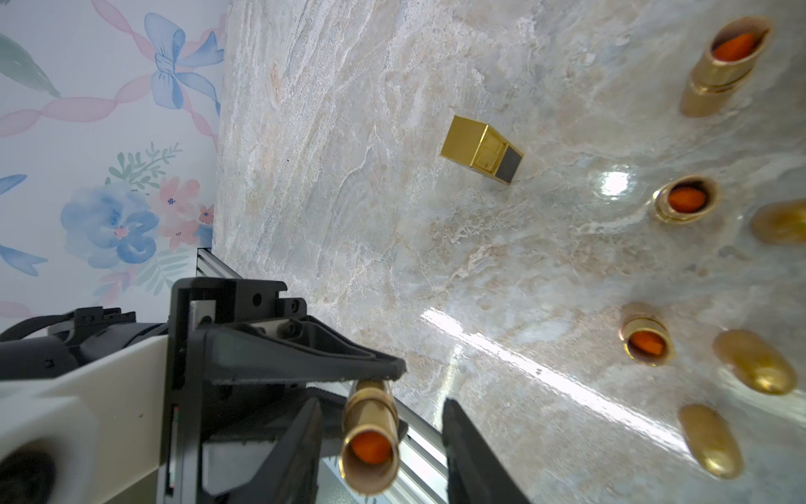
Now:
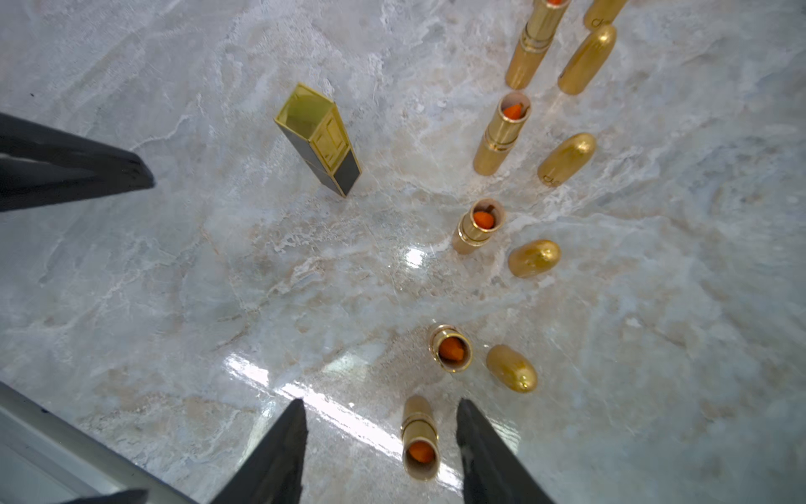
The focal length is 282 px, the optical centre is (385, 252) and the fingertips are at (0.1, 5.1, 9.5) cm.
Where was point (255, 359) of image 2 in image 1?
[449, 329]
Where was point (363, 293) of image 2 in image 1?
[539, 275]
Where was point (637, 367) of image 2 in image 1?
out of view
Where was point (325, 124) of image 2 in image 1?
[482, 143]
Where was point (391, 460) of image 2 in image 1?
[586, 427]
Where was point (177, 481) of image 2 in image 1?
[411, 404]
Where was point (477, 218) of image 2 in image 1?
[675, 202]
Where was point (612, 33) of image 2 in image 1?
out of view
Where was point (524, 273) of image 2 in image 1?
[783, 239]
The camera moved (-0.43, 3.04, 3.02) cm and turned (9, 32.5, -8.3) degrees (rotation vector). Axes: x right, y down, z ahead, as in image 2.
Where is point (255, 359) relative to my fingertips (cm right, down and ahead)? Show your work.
Same point in image 1: (449, 329)
Lens distortion: small
Corrected for the turn = (449, 329) rotated by (-9, -32.5, 8.3) degrees = (266, 382)
Shift in y = 382 - 359 = 23 px
Pixels from centre = 382 - 252 = 130 px
Depth = (focal length * move down - pixels from centre * move ahead) / shift = (282 * 3.04 - 130 * 3.02) / 23 = (857.28 - 392.6) / 23 = 464.68 / 23 = 20.2 cm
Right of the camera ~ -9.3 cm
Down from the camera ~ 7.1 cm
From the fingertips = (right, down, depth) - fingertips = (-9.3, 7.1, 20.2) - (0.1, 5.1, 9.5) = (-9.4, 2.0, 10.7) cm
Would closing now pinch that exact spot? no
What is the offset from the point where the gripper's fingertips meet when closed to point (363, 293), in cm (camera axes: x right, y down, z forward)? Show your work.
Same point in image 1: (539, 275)
Lens distortion: small
Corrected for the turn = (539, 275) rotated by (-9, -32.5, 8.3) degrees = (360, 325)
Shift in y = 325 - 293 = 32 px
Pixels from centre = 325 - 252 = 73 px
Depth = (focal length * move down - pixels from centre * move ahead) / shift = (282 * 3.04 - 73 * 3.02) / 32 = (857.28 - 220.46) / 32 = 636.82 / 32 = 19.9 cm
Right of the camera ~ -1.6 cm
Down from the camera ~ 2.7 cm
From the fingertips = (right, down, depth) - fingertips = (-1.6, 2.7, 19.9) - (0.1, 5.1, 9.5) = (-1.7, -2.4, 10.4) cm
Would closing now pinch that exact spot? no
